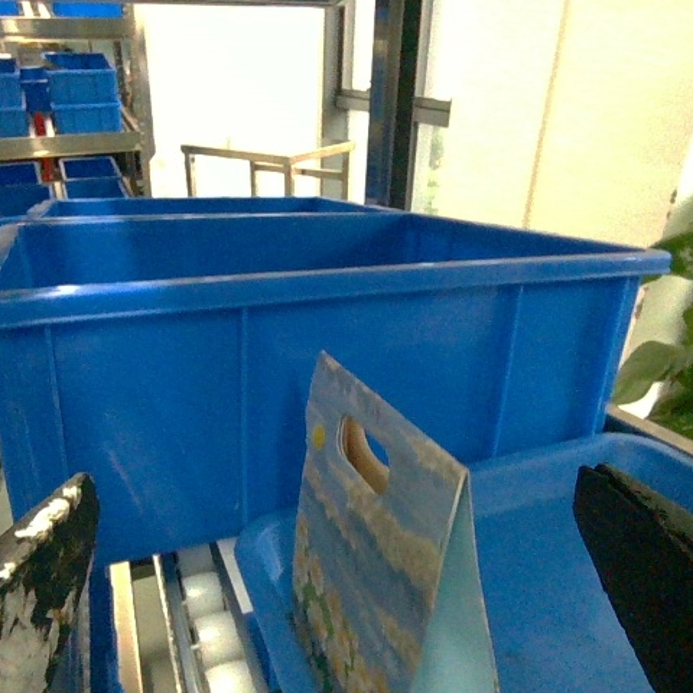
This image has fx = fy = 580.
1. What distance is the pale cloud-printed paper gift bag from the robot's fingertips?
The gap is 13.3 centimetres.
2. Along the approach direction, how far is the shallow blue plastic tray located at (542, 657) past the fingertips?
10.0 centimetres in the pointing direction.
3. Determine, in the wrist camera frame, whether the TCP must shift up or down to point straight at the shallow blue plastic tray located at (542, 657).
Down, in the image.
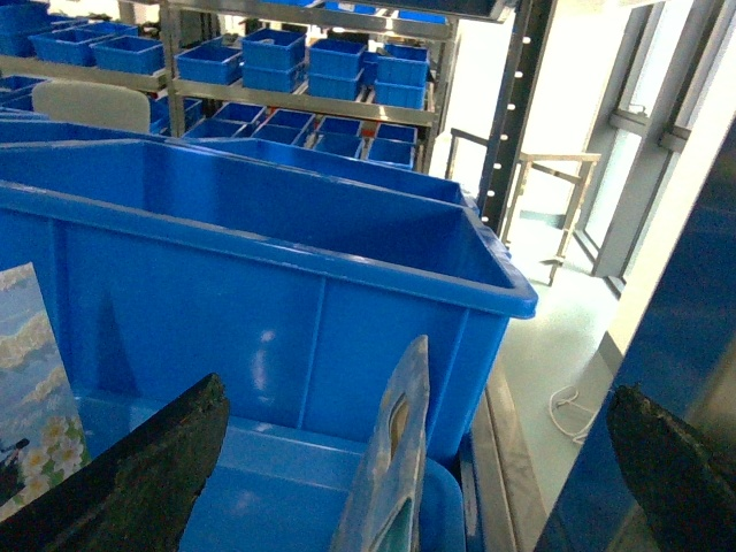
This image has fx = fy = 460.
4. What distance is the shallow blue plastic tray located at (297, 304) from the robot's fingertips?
The gap is 23.1 centimetres.
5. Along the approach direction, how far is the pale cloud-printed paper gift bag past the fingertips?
10.9 centimetres in the pointing direction.
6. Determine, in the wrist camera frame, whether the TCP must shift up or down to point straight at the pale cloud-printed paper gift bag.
Down, in the image.
